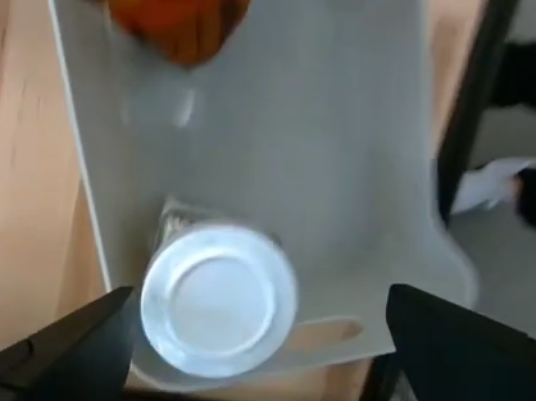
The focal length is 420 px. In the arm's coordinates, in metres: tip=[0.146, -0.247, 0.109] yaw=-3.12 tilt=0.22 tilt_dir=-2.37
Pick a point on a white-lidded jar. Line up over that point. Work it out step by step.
White-lidded jar: pixel (218, 300)
Spot straight below the gripper: (263, 301)
Error right in the picture ≈ -0.012 m
Error up in the picture ≈ 0.003 m
Picture right, in the arm's axes = (cos(yaw), sin(yaw)) = (cos(-3.12), sin(-3.12)) = (-1.000, -0.022)
Picture up, in the arm's axes = (-sin(yaw), cos(yaw)) = (0.022, -1.000)
Move = error right × picture right + error up × picture up = -0.012 × (-1.000, -0.022) + 0.003 × (0.022, -1.000) = (0.012, -0.003) m
Goal = tip + move = (0.146, -0.247) + (0.012, -0.003) = (0.158, -0.250) m
Length of the move = √(0.012² + (-0.003)²) = 0.012 m
Lined up before the move (within 0.02 m)? 0.012 < 0.02, so yes
